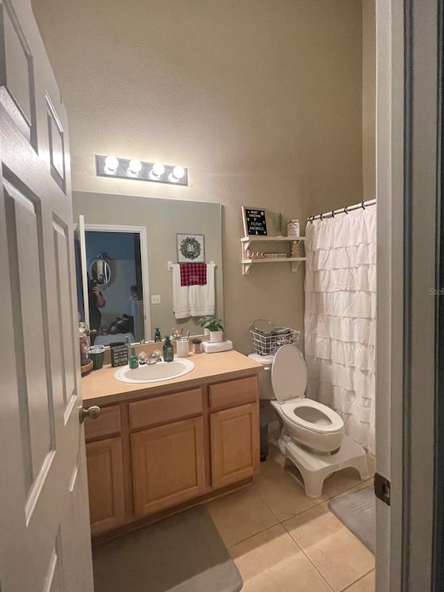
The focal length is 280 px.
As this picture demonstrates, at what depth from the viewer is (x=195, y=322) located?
7.00 feet

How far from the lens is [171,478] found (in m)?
1.56

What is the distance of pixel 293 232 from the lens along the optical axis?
7.85 feet

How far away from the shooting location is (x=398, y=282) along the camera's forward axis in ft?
1.82

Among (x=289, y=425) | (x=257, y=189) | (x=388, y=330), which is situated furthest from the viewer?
(x=257, y=189)

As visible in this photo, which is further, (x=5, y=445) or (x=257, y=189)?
(x=257, y=189)

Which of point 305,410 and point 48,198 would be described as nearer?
point 48,198

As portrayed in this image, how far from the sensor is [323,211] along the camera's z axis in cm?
260

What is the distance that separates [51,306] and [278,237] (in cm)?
192

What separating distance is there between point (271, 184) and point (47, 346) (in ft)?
7.17

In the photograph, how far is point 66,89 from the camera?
166 centimetres

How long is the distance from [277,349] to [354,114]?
7.75ft

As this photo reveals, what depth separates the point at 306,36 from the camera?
233 cm

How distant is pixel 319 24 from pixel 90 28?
1929 millimetres

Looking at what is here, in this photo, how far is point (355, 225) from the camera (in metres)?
2.07

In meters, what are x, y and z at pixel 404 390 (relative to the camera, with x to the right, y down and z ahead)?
(0.36, 0.18, 0.56)

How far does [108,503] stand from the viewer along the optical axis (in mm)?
1417

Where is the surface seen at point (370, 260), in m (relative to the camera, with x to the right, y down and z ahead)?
(1.05, -0.26, 1.99)

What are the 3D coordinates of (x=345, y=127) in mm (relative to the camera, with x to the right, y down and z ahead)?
(1168, -1596, 2625)

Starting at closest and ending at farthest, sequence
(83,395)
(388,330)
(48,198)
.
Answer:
1. (388,330)
2. (48,198)
3. (83,395)

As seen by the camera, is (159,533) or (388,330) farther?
(159,533)

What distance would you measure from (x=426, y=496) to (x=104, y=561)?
5.39 feet

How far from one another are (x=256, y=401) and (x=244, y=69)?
2.48 metres
